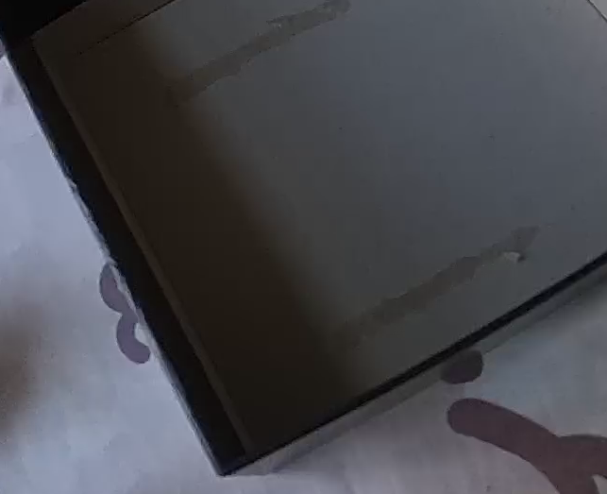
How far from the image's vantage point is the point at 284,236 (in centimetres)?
22.9

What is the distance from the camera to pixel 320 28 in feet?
0.825

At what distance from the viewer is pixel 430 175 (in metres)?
0.232

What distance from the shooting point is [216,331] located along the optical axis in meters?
0.221

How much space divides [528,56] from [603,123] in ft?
0.117

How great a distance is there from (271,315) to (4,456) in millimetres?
104

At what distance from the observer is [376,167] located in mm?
234

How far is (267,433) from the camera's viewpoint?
21.0 cm

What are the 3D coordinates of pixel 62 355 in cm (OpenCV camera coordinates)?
(-8.1, 3.6, 22.6)

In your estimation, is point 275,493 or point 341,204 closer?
point 275,493

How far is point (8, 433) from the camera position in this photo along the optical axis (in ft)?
0.718

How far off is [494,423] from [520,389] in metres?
0.013

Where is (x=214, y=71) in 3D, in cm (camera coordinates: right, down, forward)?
(-3.0, -6.4, 25.0)

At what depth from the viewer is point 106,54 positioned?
0.255 metres

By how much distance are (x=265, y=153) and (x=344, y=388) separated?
8.3cm

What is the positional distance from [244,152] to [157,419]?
9.4 centimetres

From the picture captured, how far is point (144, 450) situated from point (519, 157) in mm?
158

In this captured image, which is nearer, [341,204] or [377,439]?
[377,439]

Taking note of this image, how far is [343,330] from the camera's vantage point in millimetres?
218

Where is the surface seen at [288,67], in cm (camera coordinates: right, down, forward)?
(-0.4, -6.4, 24.8)

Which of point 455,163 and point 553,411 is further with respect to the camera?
point 455,163
